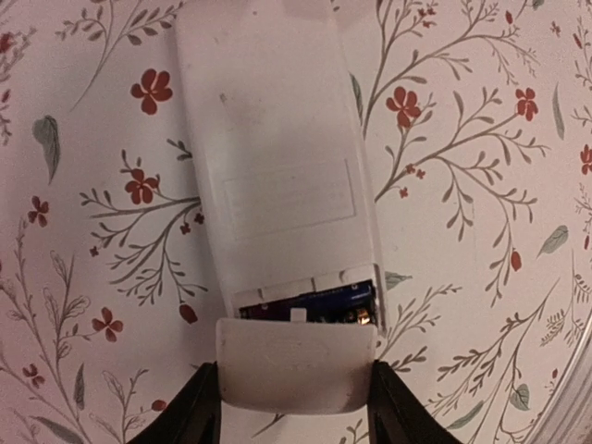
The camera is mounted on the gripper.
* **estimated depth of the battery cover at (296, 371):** 0.087 meters
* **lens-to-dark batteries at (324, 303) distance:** 0.100 meters
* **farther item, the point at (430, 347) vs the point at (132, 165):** the point at (430, 347)
